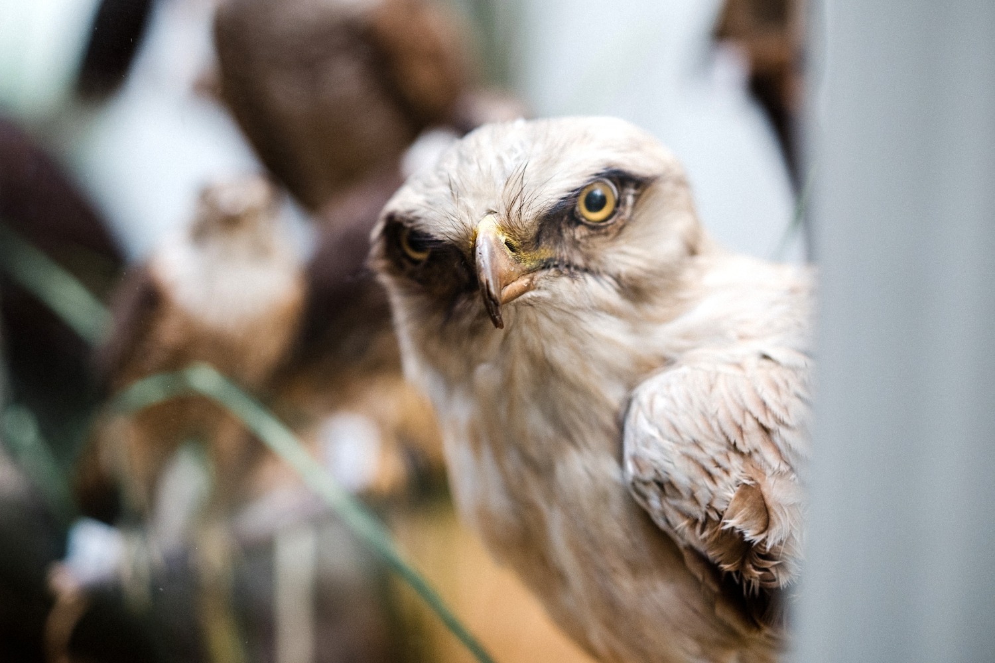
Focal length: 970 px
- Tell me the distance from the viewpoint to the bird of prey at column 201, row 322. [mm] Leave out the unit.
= 551
